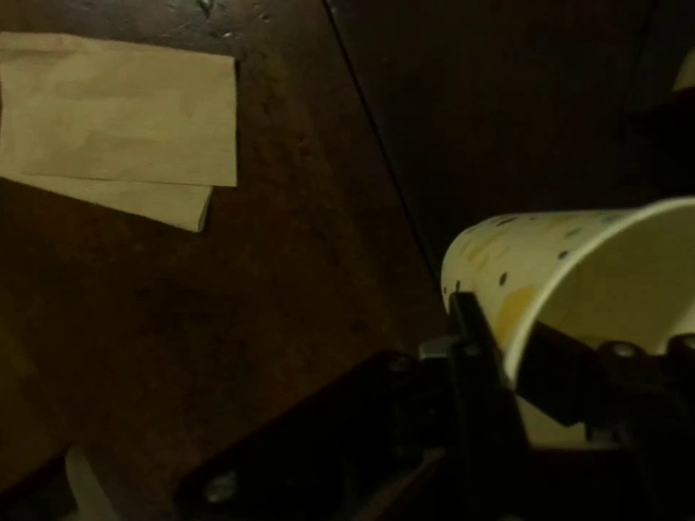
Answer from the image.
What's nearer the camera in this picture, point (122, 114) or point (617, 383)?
point (617, 383)
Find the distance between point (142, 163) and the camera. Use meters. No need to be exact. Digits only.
0.39
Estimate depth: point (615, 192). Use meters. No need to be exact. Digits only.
0.34
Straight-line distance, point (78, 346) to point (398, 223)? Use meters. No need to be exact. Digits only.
0.27
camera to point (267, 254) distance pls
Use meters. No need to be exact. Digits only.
0.39
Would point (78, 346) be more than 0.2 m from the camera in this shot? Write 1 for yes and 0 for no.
1
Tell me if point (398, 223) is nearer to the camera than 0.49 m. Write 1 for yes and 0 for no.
1
